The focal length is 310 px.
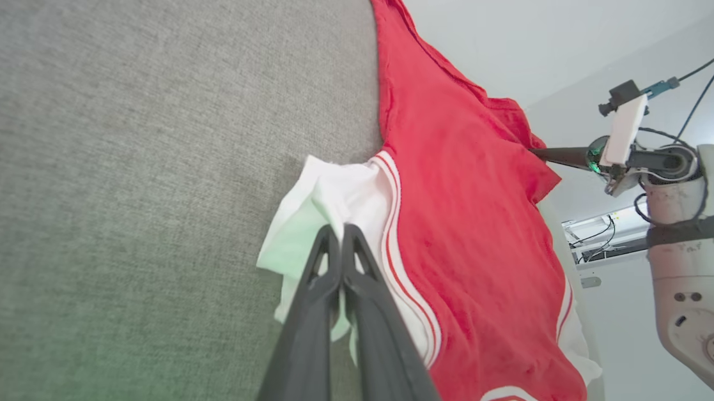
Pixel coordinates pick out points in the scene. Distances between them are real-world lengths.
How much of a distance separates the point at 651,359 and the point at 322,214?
1.514m

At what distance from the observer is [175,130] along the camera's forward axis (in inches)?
4.94

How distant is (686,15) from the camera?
56.7cm

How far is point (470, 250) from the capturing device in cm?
25.4

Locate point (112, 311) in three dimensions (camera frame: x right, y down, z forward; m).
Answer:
(-0.080, 0.036, 0.100)

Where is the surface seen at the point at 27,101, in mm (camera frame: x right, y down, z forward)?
(-109, -33, 95)

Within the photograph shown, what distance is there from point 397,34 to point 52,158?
277 millimetres

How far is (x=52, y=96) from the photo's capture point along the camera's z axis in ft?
0.327

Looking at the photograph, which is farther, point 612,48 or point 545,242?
point 612,48

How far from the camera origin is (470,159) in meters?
0.306

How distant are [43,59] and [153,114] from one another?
3.9 centimetres

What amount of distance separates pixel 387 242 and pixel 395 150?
71 millimetres

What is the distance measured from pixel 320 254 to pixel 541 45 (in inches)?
28.01

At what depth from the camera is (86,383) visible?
9.2cm

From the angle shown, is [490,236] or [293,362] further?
[490,236]

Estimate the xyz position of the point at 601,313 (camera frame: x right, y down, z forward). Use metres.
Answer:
(0.931, 0.430, 1.246)

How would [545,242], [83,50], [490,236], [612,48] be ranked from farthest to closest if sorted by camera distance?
1. [612,48]
2. [545,242]
3. [490,236]
4. [83,50]

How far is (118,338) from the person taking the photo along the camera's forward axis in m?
0.100

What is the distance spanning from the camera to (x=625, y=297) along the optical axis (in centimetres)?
121.4

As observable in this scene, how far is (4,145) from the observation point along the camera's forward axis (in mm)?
89

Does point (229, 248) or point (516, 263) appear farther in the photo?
point (516, 263)

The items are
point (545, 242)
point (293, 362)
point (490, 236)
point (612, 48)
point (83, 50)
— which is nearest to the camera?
point (293, 362)

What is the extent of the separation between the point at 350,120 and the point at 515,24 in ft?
1.746
